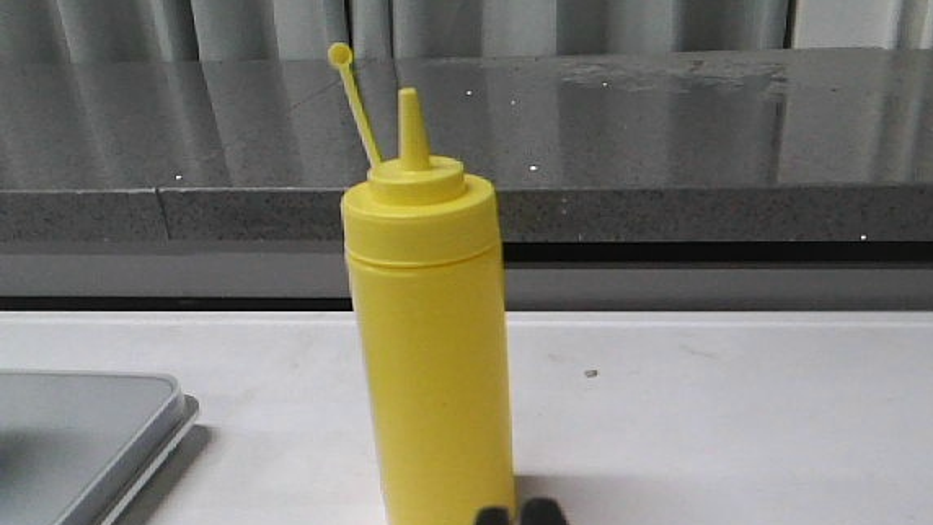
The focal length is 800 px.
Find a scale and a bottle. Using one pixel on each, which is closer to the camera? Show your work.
Scale: at (85, 437), depth ≈ 40.7 cm
Bottle: at (421, 232), depth ≈ 30.0 cm
Comparison: 30.0 < 40.7
Closer to the camera: bottle
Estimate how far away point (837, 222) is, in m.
0.55
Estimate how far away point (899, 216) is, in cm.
54.2
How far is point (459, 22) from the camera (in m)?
1.13
